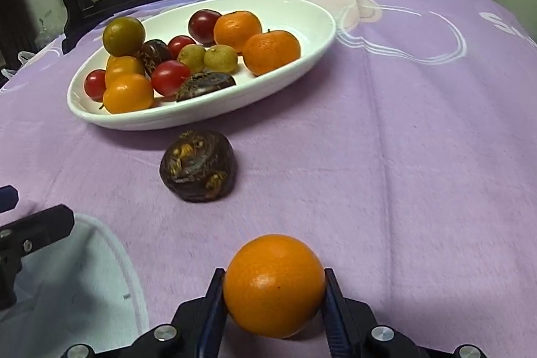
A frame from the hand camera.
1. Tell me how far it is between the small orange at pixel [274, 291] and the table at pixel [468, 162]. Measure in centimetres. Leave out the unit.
14.0
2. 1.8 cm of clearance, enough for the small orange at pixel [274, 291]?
No.
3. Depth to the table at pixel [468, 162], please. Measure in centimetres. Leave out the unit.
15.2
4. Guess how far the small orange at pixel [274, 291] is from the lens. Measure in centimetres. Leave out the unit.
9.5
